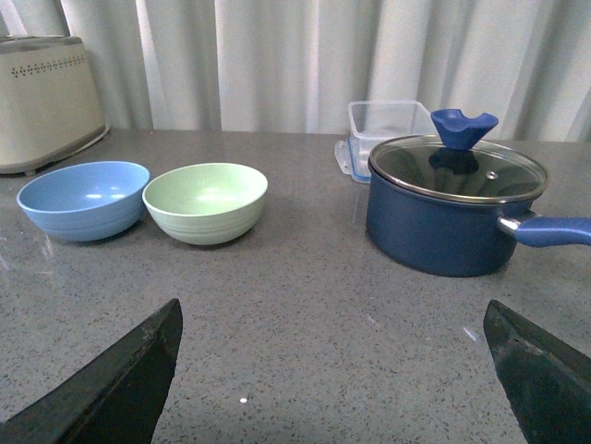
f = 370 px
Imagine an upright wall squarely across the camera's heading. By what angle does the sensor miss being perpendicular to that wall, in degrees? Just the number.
60
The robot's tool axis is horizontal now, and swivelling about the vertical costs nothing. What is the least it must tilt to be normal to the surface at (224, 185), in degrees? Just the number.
21
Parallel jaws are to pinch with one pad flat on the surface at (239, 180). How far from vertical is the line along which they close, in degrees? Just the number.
74
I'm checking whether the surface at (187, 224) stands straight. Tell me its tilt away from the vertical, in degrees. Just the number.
14
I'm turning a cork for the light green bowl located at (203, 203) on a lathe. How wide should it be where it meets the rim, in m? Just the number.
0.125
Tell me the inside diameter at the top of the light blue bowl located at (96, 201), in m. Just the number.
0.129
